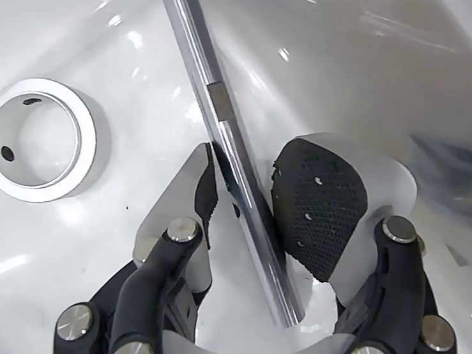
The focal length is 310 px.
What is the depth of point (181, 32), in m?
0.106
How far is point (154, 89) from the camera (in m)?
0.122
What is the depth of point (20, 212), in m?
0.127
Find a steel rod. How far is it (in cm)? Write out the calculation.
Location: (197, 44)
Edge pixels: (214, 149), (245, 138)
Apparent size = √((245 − 214)² + (149 − 138)²) = 33 px
Actual size ≈ 1.2 cm
Depth = focal length × actual size / apparent size = 310 × 1.2 / 33 = 11.3 cm
